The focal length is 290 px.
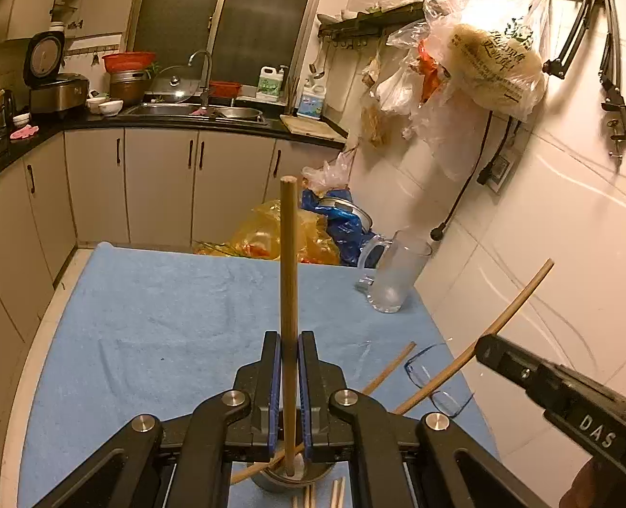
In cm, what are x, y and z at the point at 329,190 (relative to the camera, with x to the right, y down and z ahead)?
(7.2, -27.3, 123.9)

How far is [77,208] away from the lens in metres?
1.202

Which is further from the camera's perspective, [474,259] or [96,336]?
[474,259]

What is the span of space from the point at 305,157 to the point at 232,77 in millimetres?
818

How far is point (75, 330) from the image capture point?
31.9 cm

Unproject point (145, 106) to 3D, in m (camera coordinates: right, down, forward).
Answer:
(-0.908, -0.832, 1.282)

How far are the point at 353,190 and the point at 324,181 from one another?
14.2 centimetres

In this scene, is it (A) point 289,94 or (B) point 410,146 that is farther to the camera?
(A) point 289,94

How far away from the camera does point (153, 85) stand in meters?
1.381

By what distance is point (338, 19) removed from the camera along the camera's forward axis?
1.125 m

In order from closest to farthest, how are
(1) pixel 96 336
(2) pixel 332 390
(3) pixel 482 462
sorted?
(3) pixel 482 462
(2) pixel 332 390
(1) pixel 96 336

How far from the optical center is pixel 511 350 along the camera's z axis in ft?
0.430

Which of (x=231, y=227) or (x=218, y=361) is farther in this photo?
(x=231, y=227)

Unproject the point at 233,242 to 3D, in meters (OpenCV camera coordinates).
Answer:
(-0.248, -0.036, 0.896)

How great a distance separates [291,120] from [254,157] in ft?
1.030

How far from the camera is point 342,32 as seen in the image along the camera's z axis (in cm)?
113.9

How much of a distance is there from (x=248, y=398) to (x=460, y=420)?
48.2 cm

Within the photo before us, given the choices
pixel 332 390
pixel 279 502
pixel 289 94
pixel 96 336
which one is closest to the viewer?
pixel 332 390

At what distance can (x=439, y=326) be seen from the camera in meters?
0.730

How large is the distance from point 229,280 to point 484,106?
2.087 ft

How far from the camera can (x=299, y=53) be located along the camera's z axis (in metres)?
1.522

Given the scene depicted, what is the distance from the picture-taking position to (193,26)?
1282 mm

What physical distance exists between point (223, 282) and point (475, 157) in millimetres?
635
